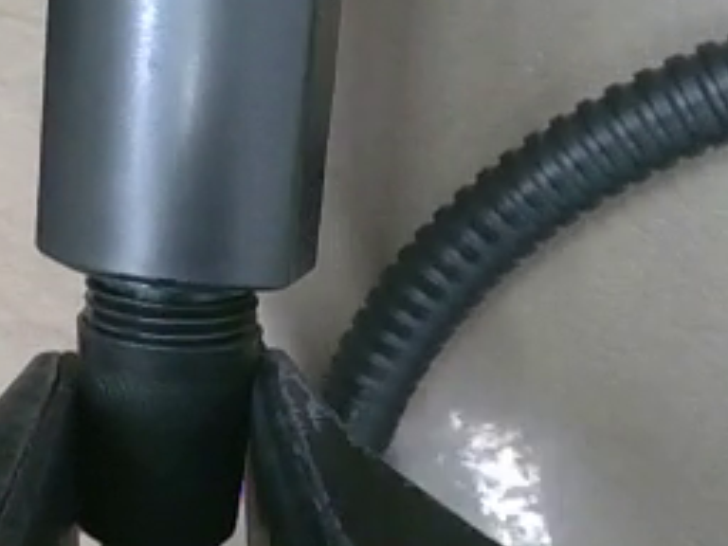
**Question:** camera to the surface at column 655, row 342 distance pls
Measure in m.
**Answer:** roughly 0.171 m

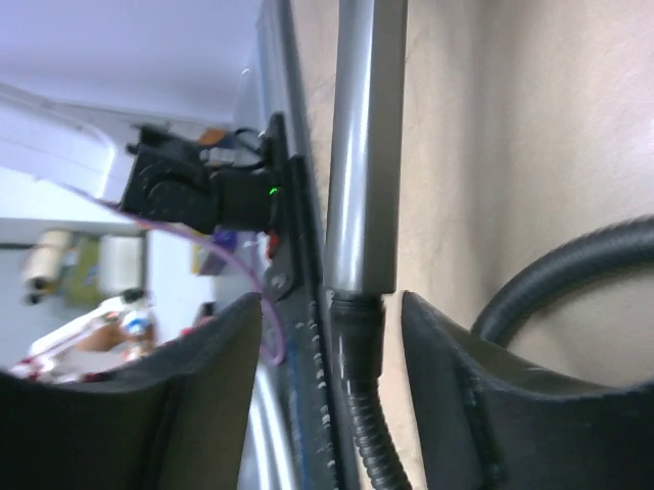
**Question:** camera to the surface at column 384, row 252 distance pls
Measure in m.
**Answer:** roughly 0.137 m

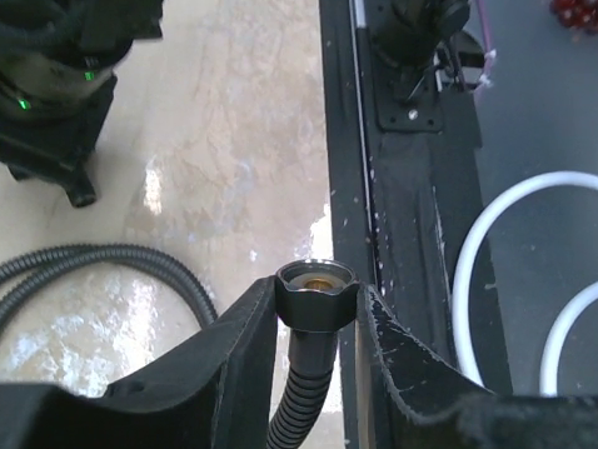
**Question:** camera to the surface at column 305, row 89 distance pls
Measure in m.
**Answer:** roughly 0.489 m

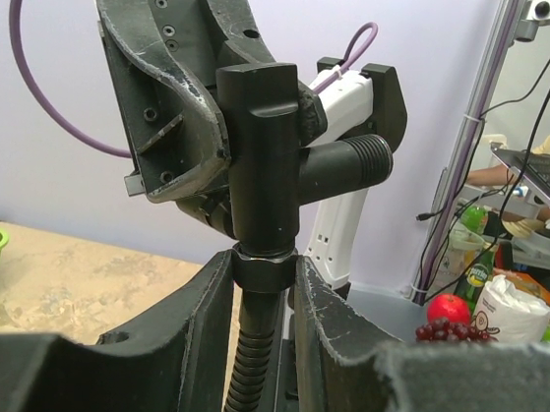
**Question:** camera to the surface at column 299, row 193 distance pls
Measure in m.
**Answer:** roughly 0.127 m

